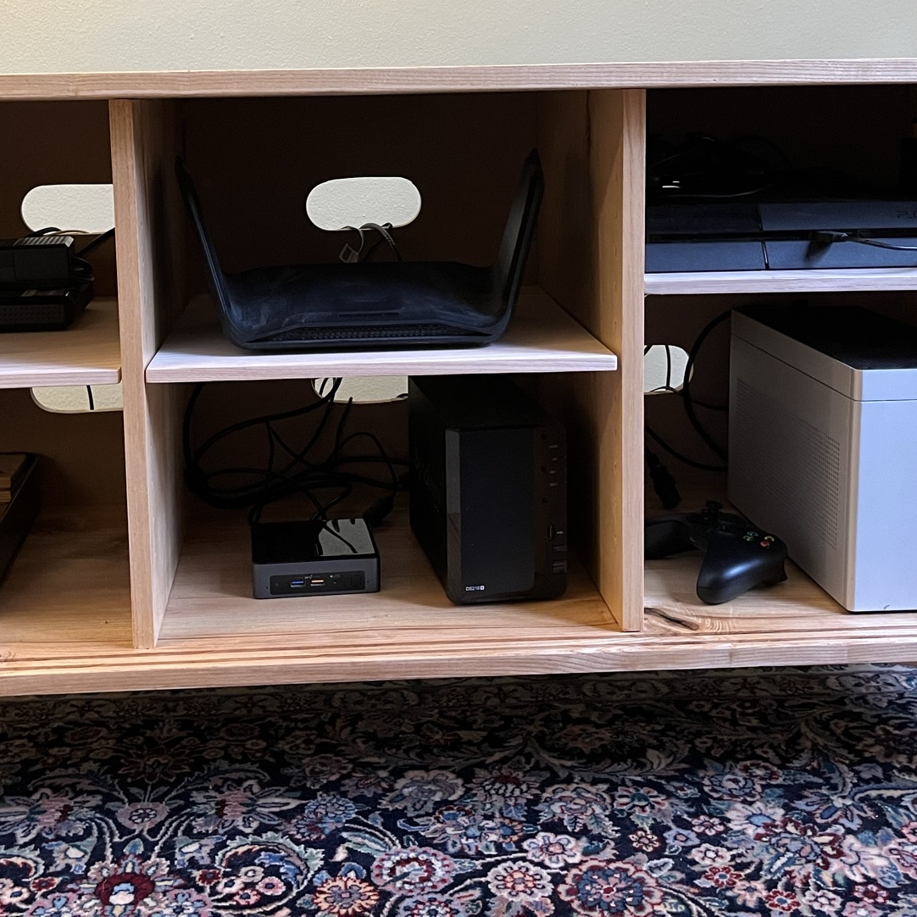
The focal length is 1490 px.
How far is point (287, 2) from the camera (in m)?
1.798
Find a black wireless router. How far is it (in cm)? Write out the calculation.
Pixel: (373, 292)
Endpoints: (216, 303), (522, 279)
Apparent span = sqrt((522 - 216)**2 + (303 - 279)**2) = 307 px
Physical span ~ 26.7 cm
Depth = focal length * physical span / apparent span = 1490 * 26.7 / 307 = 129.6 cm
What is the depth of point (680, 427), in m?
1.666
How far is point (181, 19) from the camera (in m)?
1.797
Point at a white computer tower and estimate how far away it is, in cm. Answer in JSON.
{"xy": [875, 456], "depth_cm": 128.4}
